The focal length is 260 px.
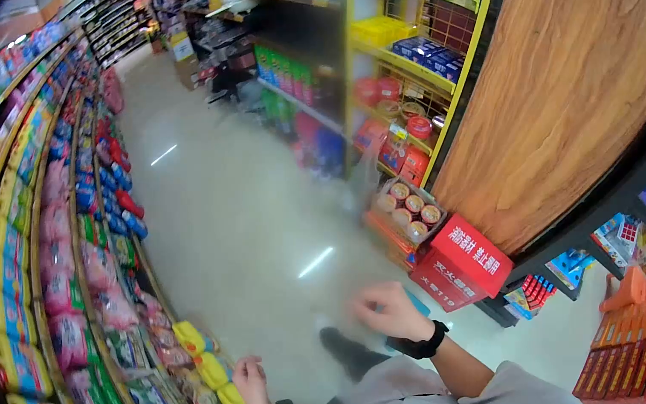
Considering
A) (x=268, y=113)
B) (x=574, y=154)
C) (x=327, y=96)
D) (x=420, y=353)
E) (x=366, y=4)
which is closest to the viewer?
(x=420, y=353)

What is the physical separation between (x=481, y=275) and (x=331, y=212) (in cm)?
102.2

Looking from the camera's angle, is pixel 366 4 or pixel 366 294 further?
pixel 366 4

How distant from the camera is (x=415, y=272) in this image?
1.29 m

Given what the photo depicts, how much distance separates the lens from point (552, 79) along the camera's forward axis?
42.4 cm

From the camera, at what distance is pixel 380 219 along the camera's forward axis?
1.27m

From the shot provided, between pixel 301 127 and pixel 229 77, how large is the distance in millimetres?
1028

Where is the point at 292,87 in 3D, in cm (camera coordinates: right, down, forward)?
(-20.2, -71.7, 153.7)

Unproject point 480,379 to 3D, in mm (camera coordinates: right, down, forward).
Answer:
(255, 303, 305)

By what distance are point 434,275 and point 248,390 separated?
1050mm

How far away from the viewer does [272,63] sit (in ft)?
4.99

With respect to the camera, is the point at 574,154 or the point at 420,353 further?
the point at 574,154

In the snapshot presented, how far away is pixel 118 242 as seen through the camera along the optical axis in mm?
1398

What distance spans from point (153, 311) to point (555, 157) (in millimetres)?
1900

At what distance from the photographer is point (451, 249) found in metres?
0.97

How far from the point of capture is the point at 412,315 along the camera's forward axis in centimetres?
32.7

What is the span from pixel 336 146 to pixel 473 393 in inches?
54.72

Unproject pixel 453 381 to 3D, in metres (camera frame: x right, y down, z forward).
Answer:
(0.210, 0.304, 0.322)

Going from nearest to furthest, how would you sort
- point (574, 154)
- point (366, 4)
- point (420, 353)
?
point (420, 353)
point (574, 154)
point (366, 4)

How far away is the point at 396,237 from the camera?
3.970 ft

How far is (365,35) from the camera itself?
32.11 inches

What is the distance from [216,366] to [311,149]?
4.720ft

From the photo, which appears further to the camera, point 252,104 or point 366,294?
point 252,104
